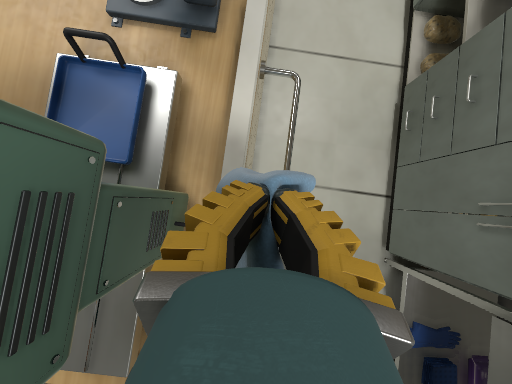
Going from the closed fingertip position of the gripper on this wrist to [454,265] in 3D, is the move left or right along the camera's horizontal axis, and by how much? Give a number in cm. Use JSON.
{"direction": "right", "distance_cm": 87.6}

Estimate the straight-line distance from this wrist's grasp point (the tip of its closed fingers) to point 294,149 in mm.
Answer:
1269

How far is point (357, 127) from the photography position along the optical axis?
1.33m

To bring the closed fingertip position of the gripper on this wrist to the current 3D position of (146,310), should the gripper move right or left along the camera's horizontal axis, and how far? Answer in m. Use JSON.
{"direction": "left", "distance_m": 0.038}

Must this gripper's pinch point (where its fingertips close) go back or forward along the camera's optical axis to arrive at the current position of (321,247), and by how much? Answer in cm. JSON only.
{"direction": "back", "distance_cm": 4.0}

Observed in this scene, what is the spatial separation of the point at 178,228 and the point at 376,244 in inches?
55.77

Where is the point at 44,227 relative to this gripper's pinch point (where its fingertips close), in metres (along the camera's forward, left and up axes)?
(0.003, 0.148, -0.009)

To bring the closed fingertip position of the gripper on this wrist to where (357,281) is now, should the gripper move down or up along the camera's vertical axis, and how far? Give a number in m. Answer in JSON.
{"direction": "down", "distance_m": 0.018}

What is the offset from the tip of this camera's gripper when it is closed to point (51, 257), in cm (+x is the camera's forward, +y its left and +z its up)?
(1.0, 15.1, -3.2)

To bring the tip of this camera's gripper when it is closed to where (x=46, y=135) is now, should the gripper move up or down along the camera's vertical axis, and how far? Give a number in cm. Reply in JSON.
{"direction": "up", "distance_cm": 5.0}

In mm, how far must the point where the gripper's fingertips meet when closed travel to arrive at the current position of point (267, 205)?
6

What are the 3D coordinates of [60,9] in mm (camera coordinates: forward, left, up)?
(419, 453, 423)

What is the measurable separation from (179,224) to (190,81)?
327 mm

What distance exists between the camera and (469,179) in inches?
31.22

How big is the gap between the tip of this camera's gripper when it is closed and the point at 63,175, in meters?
0.15

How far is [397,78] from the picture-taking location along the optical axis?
53.53 inches

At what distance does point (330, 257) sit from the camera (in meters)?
0.07

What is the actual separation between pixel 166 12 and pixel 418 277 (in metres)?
1.56

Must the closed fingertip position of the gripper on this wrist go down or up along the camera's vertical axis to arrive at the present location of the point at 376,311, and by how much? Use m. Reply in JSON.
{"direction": "down", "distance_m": 0.022}

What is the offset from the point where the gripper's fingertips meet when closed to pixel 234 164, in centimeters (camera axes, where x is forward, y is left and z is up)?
(23.5, 5.0, 6.8)
